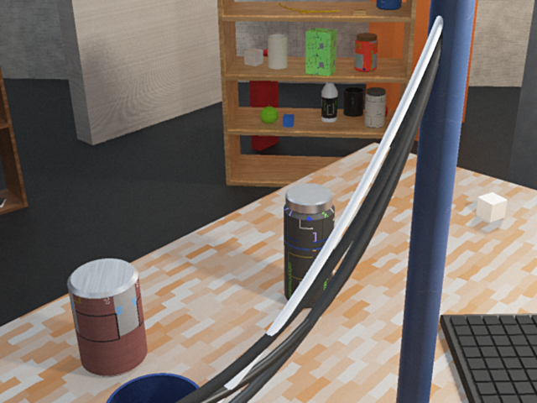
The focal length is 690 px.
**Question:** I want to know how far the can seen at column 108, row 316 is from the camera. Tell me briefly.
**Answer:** It's about 28.1 inches away.

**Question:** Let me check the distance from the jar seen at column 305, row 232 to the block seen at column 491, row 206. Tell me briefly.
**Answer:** About 14.7 inches, straight-line.

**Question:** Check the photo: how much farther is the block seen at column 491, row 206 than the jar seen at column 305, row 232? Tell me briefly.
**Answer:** Approximately 9.2 inches.

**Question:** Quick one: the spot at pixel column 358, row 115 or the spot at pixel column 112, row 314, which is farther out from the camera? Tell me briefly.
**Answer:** The spot at pixel column 358, row 115 is farther.

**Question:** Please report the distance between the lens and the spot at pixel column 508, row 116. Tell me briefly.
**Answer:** 130.6 inches, roughly.

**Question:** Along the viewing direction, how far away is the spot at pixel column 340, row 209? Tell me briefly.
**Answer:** 43.0 inches, roughly.

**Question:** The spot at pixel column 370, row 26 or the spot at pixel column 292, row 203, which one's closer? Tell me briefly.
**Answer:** Should be the spot at pixel column 292, row 203.

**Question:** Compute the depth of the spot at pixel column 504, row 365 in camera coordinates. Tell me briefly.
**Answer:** Its depth is about 29.0 inches.

